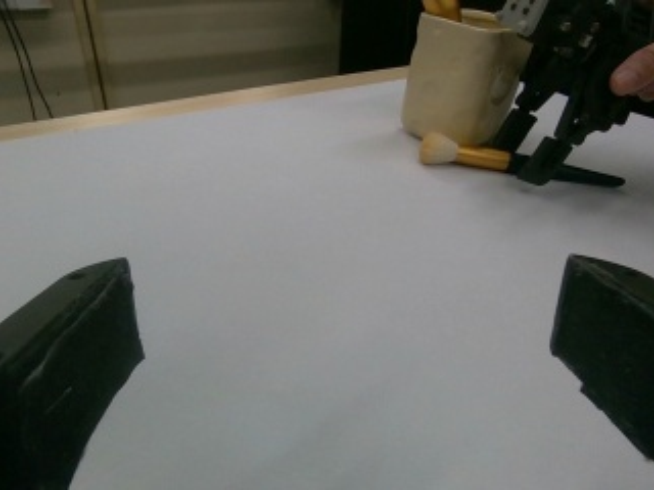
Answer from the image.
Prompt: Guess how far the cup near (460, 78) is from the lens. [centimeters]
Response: 38.3 centimeters

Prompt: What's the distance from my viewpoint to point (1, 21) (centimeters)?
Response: 111.1 centimeters

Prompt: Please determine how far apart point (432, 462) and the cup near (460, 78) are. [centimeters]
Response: 31.4 centimeters

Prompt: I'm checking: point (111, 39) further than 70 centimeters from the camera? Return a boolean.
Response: true

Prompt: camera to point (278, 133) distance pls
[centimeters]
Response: 42.4 centimeters

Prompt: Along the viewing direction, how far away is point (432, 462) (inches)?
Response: 7.1 inches

